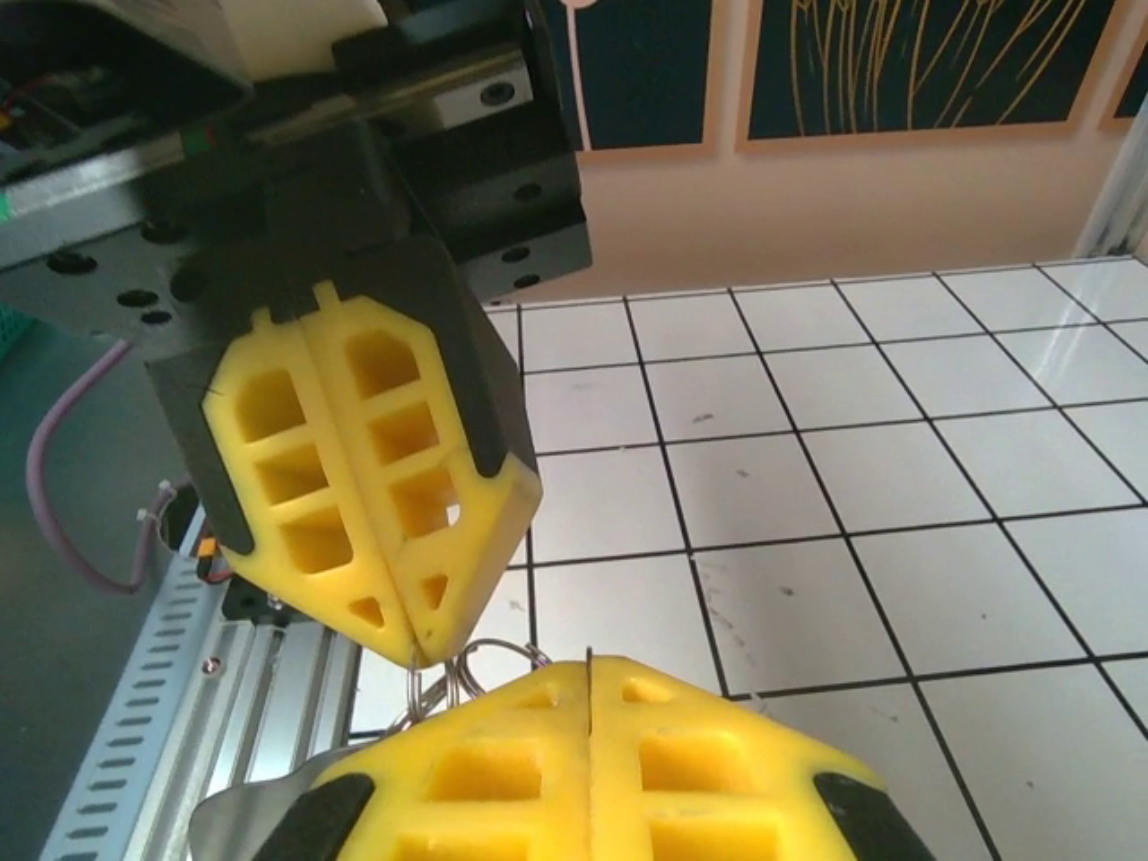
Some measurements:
To pick up the white tile seen at column 747, row 488, how wide is it across?
1. 6 cm 2. 15 cm 3. 4 cm 4. 9 cm
Answer: 4. 9 cm
Range to the white tile seen at column 747, row 488?
1. 99 cm 2. 48 cm 3. 205 cm 4. 23 cm
Answer: 2. 48 cm
